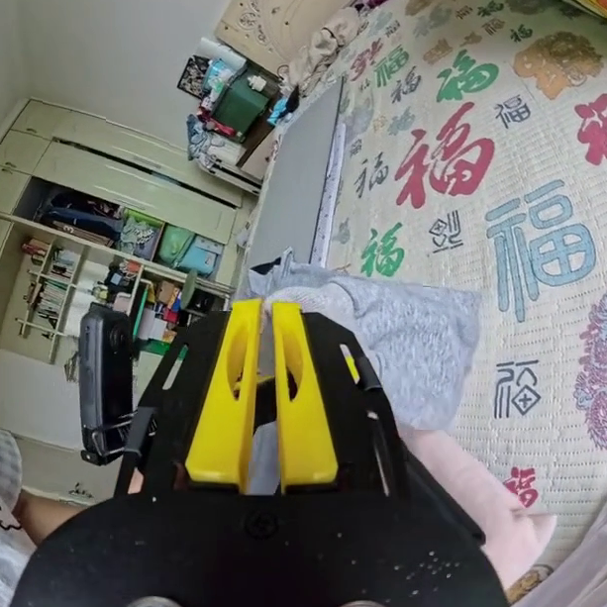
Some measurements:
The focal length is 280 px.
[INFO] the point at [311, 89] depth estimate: 1.1 metres
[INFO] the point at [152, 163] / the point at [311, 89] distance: 1.7 metres
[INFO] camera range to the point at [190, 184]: 2.3 metres
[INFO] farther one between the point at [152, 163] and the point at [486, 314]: The point at [152, 163]
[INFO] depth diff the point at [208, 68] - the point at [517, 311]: 1.0 metres
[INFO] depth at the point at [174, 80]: 1.5 metres
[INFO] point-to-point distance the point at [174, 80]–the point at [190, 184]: 0.9 metres
